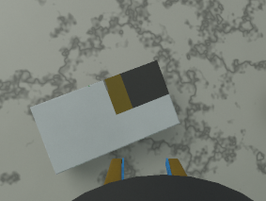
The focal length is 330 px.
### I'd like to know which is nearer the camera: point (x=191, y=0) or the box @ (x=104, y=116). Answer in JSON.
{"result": "box @ (x=104, y=116)"}

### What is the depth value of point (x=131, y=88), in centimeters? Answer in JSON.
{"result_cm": 23.3}

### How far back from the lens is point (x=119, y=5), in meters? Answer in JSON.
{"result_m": 0.280}

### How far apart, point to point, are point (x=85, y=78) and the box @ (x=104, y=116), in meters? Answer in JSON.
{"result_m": 0.058}

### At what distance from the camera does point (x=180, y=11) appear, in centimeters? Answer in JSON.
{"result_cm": 29.1}

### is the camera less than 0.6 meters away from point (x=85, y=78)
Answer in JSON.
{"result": true}

